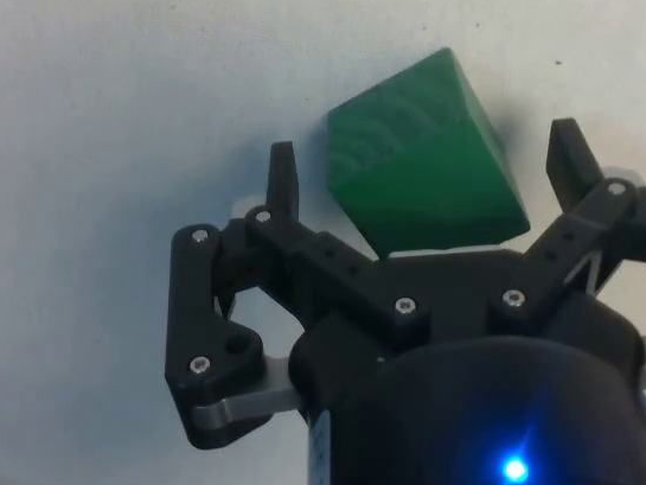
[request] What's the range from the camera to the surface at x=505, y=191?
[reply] 22.6 centimeters
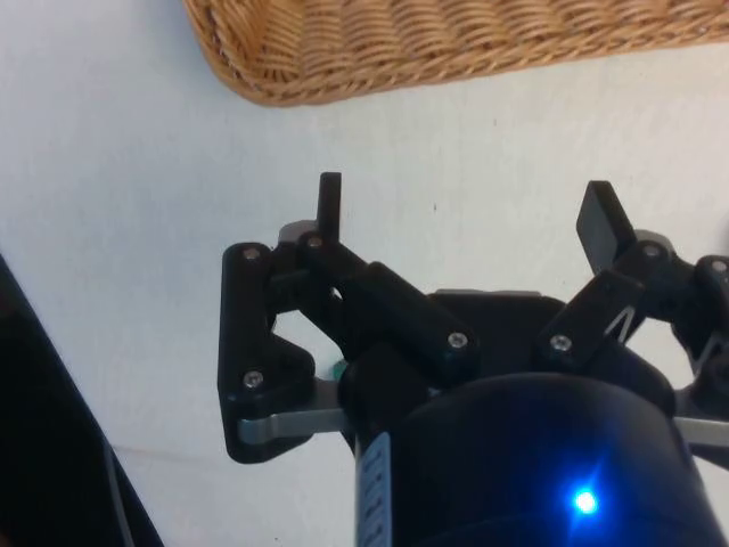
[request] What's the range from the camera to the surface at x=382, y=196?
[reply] 45.0 centimeters
